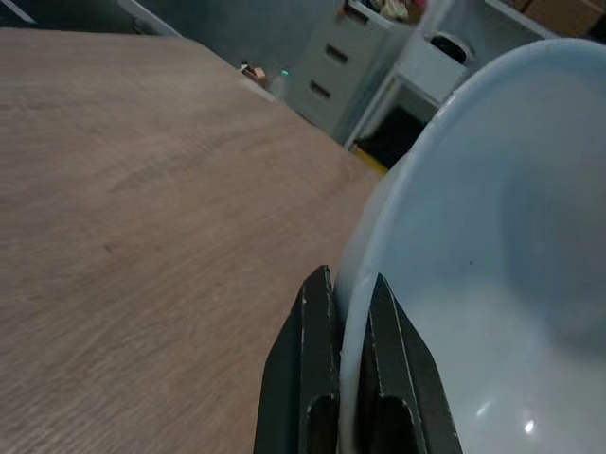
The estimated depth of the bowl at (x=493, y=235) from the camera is 12.8 cm.
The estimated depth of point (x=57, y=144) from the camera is 27.6 cm.
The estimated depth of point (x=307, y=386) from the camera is 6.5 cm.
